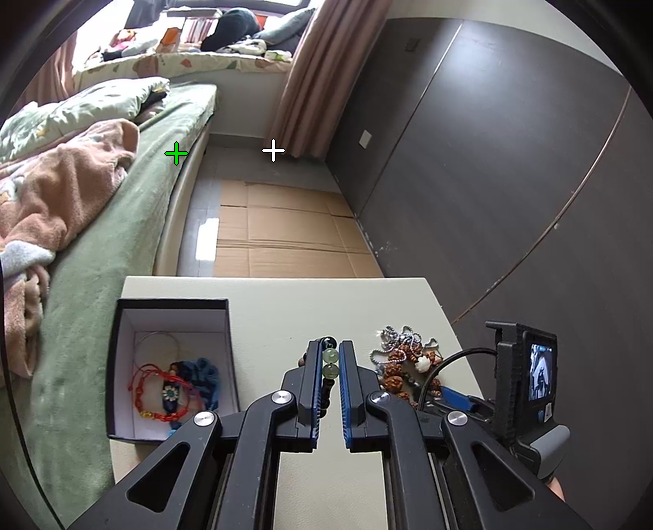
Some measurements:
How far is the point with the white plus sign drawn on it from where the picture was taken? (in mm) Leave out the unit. 1378
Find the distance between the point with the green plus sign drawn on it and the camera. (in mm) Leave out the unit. 467
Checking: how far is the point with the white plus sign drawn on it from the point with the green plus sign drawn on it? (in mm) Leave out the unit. 1046
